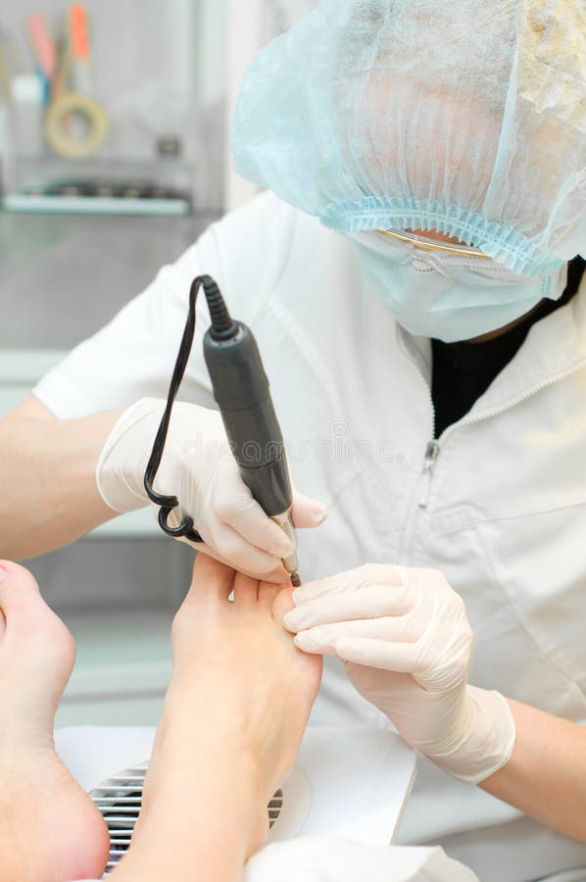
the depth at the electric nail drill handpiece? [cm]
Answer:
83.7 cm.
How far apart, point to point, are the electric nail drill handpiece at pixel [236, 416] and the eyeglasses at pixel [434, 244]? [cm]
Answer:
22.8 cm.
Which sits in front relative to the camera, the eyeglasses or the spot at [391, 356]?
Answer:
The eyeglasses.
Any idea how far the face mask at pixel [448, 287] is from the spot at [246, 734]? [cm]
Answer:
34.7 cm.
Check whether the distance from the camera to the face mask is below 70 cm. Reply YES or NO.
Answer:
NO.
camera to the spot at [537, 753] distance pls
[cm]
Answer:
102.2 cm.
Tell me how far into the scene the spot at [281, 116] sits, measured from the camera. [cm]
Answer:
101.1 cm.
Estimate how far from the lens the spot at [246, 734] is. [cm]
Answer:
91.8 cm.
